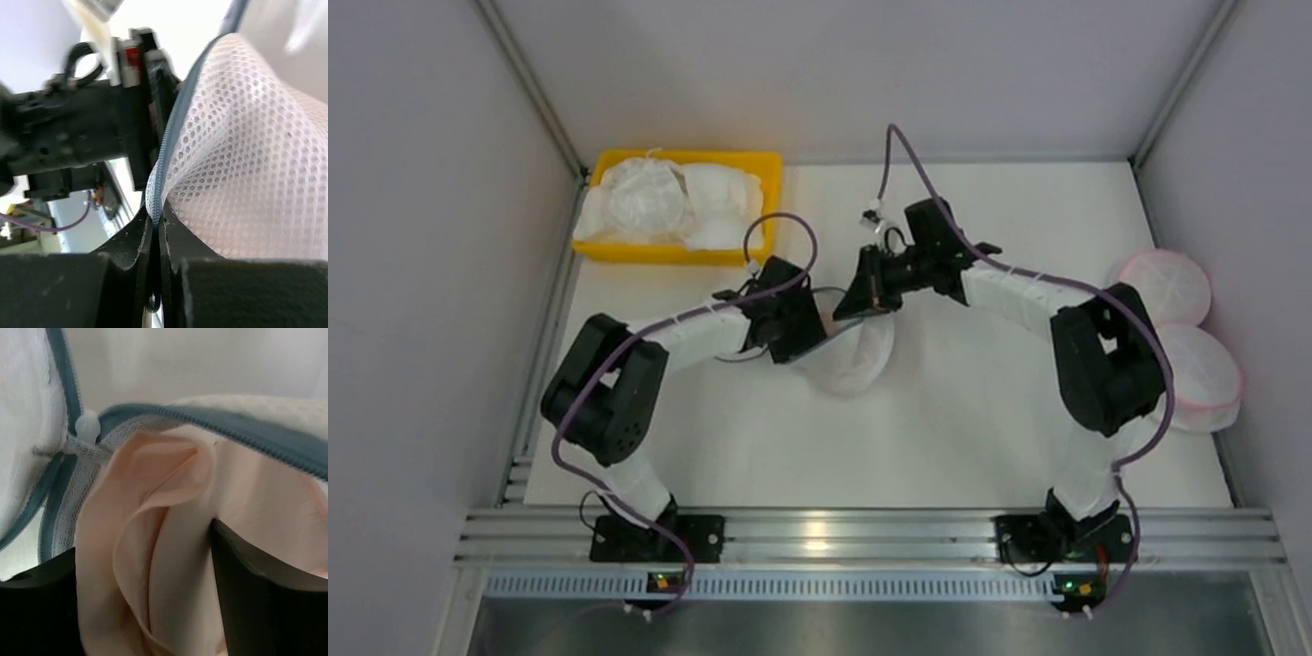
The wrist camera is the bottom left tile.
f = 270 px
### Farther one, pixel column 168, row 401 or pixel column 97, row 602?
Pixel column 168, row 401.

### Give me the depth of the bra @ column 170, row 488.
10.3 centimeters.

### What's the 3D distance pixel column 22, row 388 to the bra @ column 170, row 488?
7.0 centimeters.

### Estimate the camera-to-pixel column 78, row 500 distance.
11.9 centimeters.

